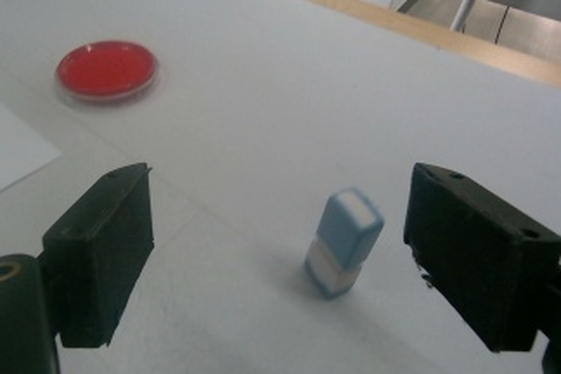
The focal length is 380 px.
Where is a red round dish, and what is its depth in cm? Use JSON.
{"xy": [106, 70], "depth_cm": 30.0}
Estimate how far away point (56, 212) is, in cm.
22.0
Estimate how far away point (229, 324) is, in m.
0.180
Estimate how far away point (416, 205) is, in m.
0.096
